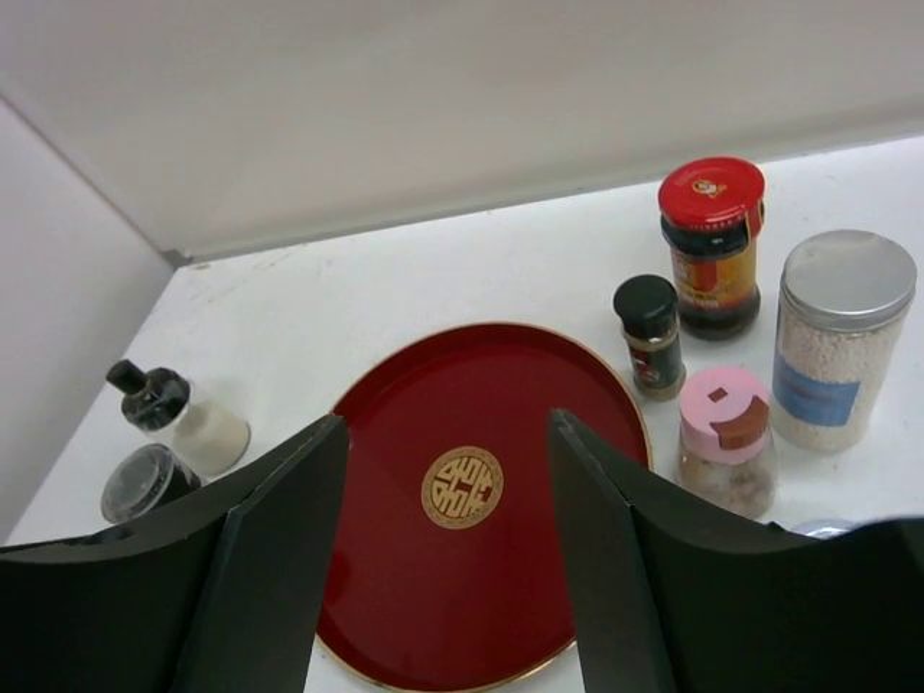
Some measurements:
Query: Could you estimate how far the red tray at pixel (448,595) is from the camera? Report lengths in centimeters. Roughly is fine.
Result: About 41 centimeters
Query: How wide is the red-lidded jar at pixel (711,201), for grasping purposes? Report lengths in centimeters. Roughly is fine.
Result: About 5 centimeters
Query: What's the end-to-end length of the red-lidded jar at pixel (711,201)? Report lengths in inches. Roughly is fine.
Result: About 6 inches
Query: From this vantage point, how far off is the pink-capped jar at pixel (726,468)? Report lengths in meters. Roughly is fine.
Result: About 0.33 meters
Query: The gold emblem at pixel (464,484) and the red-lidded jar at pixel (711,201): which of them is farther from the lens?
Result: The gold emblem
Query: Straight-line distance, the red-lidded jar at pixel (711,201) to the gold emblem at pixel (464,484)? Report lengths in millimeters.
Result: About 276 millimeters
